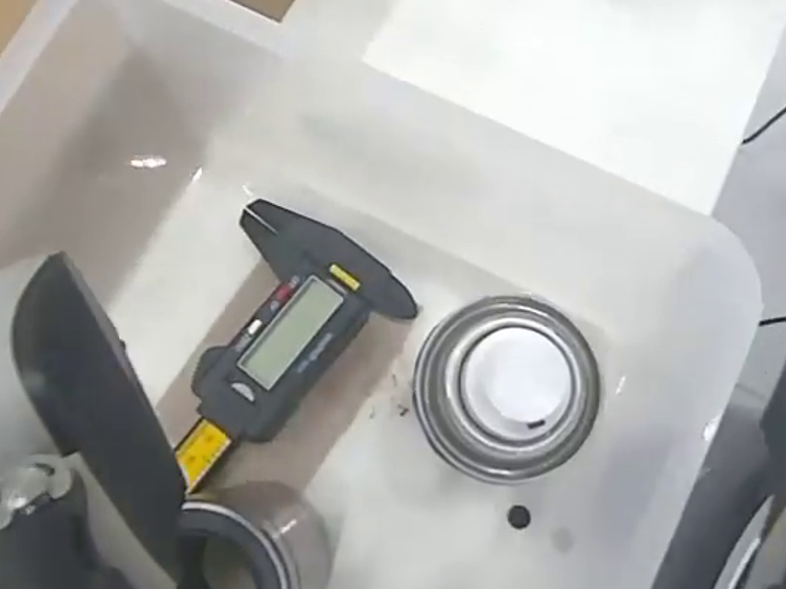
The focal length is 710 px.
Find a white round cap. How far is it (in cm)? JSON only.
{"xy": [515, 380], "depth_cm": 23.4}
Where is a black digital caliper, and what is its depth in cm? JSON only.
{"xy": [248, 386], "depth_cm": 23.5}
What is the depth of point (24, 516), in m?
0.080
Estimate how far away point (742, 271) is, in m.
0.164
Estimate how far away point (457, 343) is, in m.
0.237
